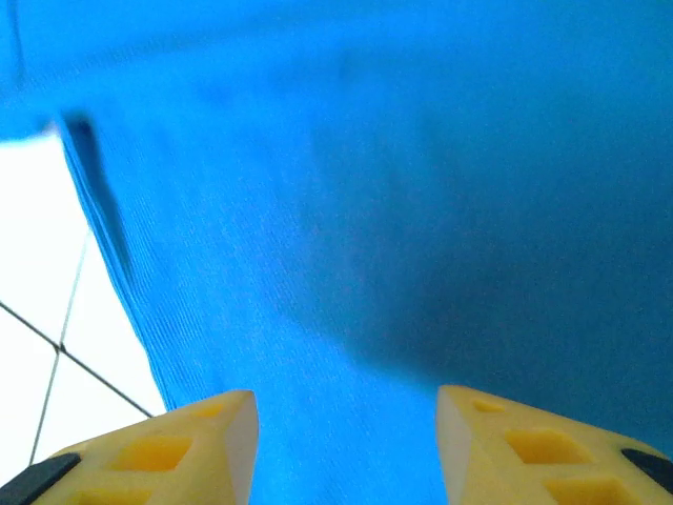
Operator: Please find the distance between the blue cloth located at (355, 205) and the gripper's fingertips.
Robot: 5.9 cm
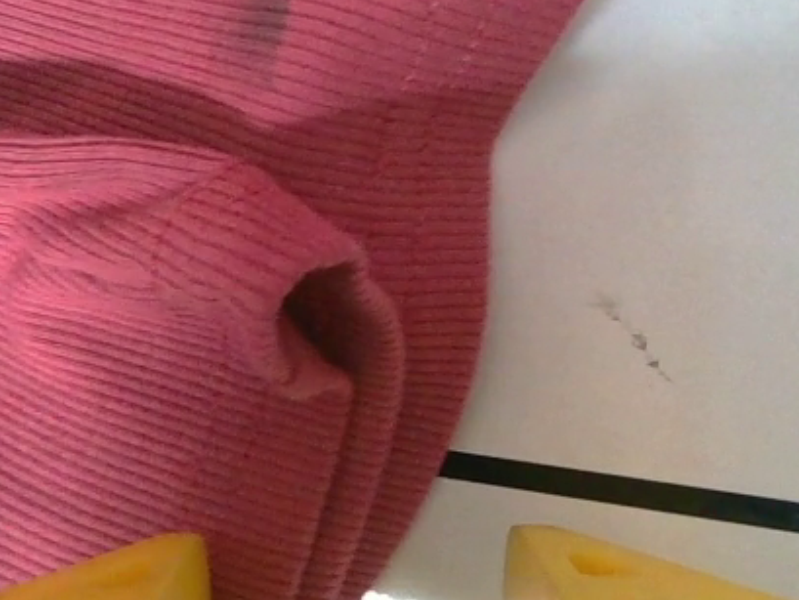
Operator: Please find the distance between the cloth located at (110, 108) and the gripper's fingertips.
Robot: 7.0 cm
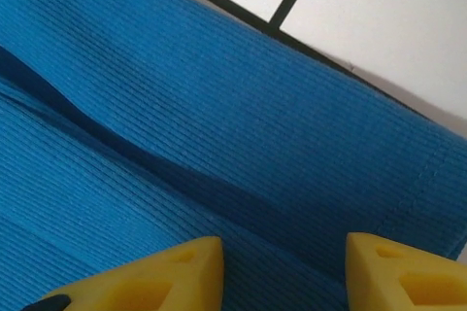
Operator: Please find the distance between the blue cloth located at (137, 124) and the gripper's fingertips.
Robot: 5.4 cm
